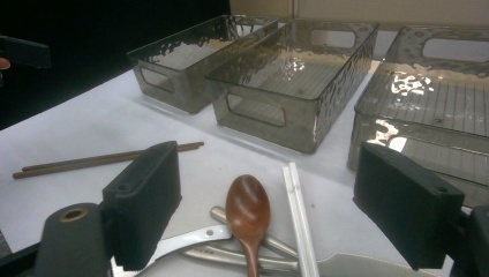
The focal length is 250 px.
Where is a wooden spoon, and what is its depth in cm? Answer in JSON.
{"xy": [248, 208], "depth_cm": 22.5}
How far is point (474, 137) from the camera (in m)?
0.184
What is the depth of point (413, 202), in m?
0.071
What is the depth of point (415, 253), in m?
0.071
